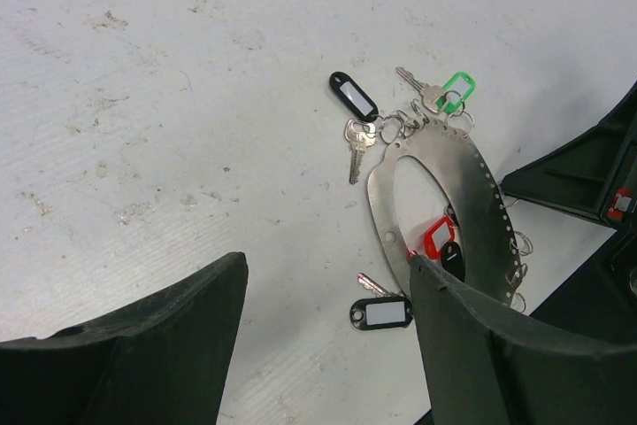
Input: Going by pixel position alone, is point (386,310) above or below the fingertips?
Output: below
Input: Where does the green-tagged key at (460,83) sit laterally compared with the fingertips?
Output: right: 10.9 cm
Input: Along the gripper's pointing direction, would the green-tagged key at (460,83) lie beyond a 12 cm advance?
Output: yes
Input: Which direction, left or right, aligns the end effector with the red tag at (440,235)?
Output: right
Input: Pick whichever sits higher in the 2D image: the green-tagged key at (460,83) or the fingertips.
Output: the green-tagged key at (460,83)
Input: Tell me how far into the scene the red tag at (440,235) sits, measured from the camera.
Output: approximately 29.7 cm
